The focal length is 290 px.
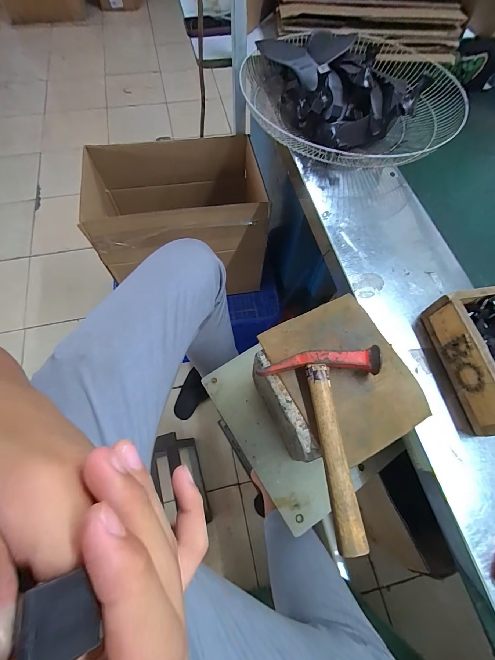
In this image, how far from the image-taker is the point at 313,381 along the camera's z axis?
33.9 centimetres

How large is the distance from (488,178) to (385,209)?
0.319m

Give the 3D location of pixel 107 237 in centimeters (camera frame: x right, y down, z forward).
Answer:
(-33.7, -22.2, 69.0)

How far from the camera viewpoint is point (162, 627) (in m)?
0.084

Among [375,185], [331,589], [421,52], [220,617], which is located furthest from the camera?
[421,52]

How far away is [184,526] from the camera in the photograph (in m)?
0.151

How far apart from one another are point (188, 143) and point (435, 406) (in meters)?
0.884

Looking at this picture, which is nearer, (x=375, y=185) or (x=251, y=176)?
(x=375, y=185)

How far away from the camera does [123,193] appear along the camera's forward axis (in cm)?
90.3

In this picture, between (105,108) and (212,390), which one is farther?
(105,108)

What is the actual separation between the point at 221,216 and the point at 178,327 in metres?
0.394

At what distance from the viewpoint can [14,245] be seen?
4.671ft

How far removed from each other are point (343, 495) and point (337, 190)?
0.521m

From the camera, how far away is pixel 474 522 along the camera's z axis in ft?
1.090

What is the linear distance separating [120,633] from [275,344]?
1.024 feet

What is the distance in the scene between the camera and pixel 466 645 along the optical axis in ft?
2.973

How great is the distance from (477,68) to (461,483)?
102.1cm

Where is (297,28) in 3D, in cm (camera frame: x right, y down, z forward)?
(11.4, -68.0, 64.7)

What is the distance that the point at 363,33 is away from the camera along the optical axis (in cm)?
64.7

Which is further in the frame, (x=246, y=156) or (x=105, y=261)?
(x=246, y=156)

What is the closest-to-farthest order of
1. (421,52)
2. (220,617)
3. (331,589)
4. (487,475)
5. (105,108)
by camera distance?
(220,617)
(487,475)
(331,589)
(421,52)
(105,108)

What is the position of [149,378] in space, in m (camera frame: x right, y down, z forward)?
(-0.137, 0.068, 0.402)

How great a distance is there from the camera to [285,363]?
345 millimetres
